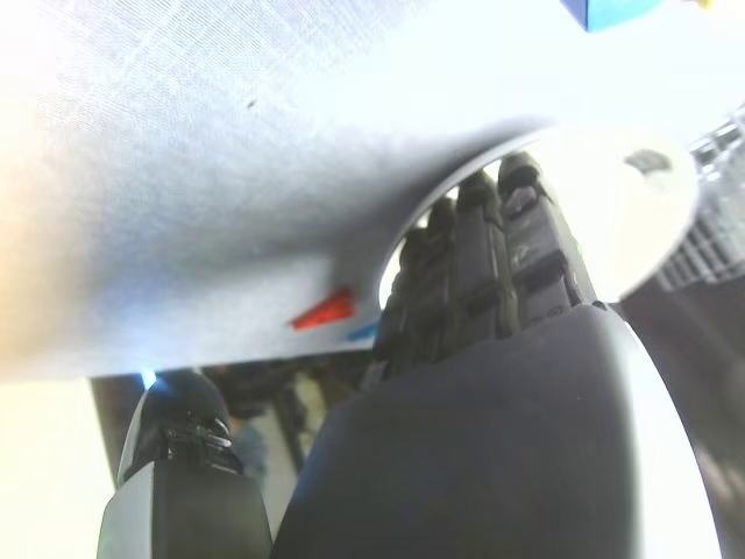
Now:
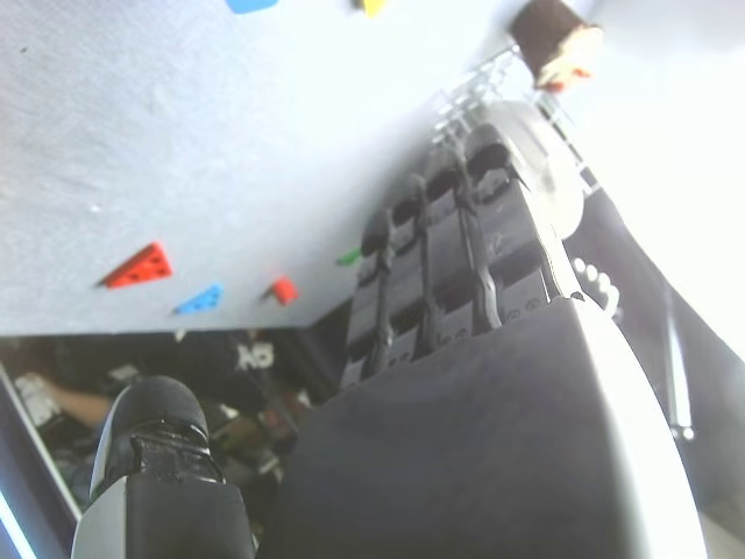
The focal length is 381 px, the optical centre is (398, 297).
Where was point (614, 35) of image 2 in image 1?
out of view
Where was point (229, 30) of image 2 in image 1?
[532, 82]
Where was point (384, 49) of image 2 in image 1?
[708, 82]
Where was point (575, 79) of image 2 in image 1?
out of view
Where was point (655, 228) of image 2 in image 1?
out of view
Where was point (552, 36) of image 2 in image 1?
out of view
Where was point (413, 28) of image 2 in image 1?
out of view
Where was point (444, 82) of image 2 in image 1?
out of view
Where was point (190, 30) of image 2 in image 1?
[485, 88]
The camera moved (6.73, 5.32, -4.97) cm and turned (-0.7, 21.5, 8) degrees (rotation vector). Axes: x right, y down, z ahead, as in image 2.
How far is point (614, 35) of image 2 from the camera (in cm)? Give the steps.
Match in image 1: out of view, so can't triangulate
Estimated depth ≈ 41.0 cm
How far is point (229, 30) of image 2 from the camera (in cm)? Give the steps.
Match in image 1: (532, 82)
Lens distortion: small
Without the rotation = (532, 82) rotated by (0.7, -21.5, -8) degrees = (355, 79)
Parallax in x = 355 - 229 = 126 px
Pixels from centre = 355 - 398 = -43 px
Depth = (focal length × move right - pixels from centre × move ahead) / parallax = (381 × 6.73 - (-43) × (-4.97)) / 126 = (2564.13 - 213.71) / 126 = 2350.42 / 126 = 18.7 cm
